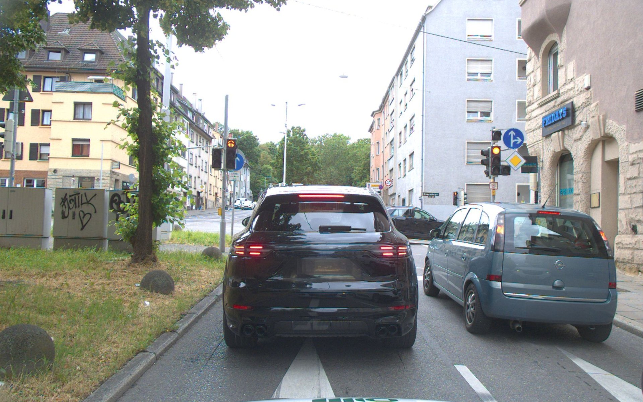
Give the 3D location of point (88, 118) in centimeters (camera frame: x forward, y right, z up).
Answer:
(4679, -2064, 652)

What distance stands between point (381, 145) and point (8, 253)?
55208mm

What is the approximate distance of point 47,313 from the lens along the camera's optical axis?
5795 mm

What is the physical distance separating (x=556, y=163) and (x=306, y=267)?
1355 centimetres

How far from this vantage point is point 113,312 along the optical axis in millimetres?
6197

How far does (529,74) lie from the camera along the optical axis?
18.2m

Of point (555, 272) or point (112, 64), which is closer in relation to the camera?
point (555, 272)

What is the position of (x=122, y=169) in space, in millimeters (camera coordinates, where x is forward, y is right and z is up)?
(48775, -18421, 2405)

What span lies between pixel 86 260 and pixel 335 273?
636cm

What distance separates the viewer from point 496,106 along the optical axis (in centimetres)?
3646

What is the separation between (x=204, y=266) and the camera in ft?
35.4

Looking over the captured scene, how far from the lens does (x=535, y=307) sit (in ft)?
20.0

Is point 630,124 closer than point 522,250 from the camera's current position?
No

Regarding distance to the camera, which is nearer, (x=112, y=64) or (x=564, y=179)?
(x=112, y=64)

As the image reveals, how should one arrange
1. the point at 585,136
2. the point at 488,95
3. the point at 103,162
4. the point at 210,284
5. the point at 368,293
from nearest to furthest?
the point at 368,293, the point at 210,284, the point at 585,136, the point at 488,95, the point at 103,162

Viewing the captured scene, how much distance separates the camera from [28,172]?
49166 millimetres

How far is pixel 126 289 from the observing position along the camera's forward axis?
7.76 metres

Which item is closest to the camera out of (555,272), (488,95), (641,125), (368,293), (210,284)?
(368,293)

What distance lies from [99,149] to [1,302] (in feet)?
143

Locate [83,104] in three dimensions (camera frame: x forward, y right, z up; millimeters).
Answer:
(46444, -20888, 7610)

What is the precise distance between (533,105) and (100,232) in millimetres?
13566

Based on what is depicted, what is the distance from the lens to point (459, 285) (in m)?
7.75

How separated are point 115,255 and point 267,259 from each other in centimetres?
645
